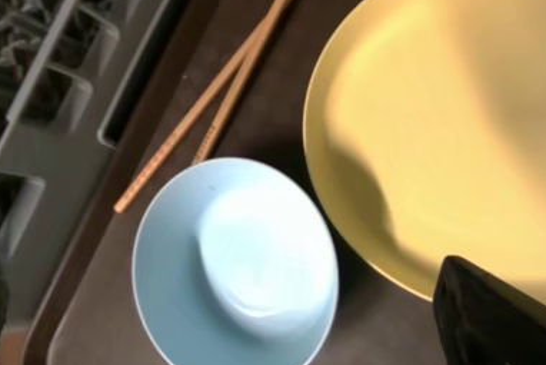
How far is the chopstick near x=226, y=72 beyond where the jaws currently end, along the gripper axis? Use cm.
22.8 centimetres along the approach axis.
how far left or right do the fingers have to go to be in line with the chopstick near x=226, y=72
Use cm.
Approximately 0.6 centimetres to the right.
Left or right: where is the yellow plate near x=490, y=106 relative to the jaws?
That's right.
